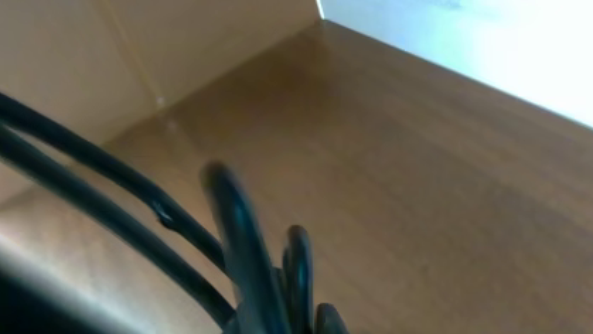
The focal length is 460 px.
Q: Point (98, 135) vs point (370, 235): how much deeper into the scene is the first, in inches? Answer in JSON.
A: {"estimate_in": 12.9}
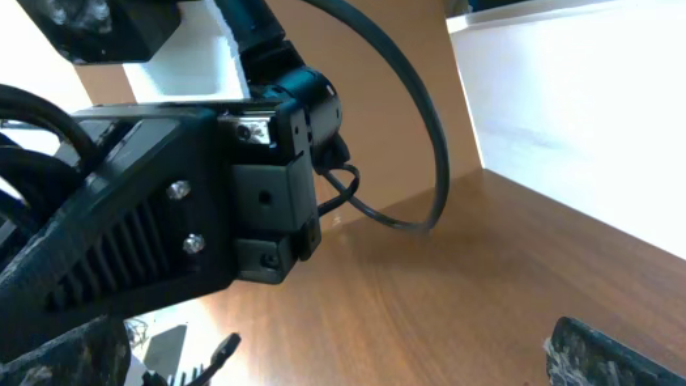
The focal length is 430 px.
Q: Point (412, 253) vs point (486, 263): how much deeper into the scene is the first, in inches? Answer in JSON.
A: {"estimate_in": 4.5}
